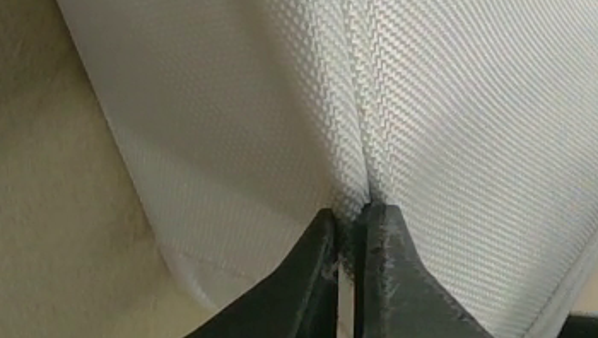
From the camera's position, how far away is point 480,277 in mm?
177

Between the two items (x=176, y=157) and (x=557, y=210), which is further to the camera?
(x=557, y=210)

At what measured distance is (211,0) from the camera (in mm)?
133

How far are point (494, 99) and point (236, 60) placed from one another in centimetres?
6.2

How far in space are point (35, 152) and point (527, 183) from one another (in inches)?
4.72

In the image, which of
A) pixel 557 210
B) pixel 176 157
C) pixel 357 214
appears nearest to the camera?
pixel 357 214

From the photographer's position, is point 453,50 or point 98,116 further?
point 98,116

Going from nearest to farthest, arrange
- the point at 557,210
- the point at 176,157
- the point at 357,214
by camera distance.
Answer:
the point at 357,214, the point at 176,157, the point at 557,210

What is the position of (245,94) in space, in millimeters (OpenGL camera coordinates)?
(-10, 14, -143)

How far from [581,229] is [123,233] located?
13.1cm

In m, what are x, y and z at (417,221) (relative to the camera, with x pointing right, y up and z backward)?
(0.025, -0.011, -0.154)

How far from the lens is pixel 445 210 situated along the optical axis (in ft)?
0.524

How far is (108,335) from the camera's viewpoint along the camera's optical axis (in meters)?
0.213

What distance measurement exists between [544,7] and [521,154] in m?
0.037

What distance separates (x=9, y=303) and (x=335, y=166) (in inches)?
3.76

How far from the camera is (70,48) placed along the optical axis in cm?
18.3

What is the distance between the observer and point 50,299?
0.196m

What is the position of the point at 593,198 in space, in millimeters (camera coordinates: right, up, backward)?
(89, -9, -214)

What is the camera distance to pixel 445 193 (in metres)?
0.158

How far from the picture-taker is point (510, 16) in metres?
0.161

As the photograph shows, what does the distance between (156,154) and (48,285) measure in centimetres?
4.4

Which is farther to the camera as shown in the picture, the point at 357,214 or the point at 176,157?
the point at 176,157

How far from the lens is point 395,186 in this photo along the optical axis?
14.6 centimetres
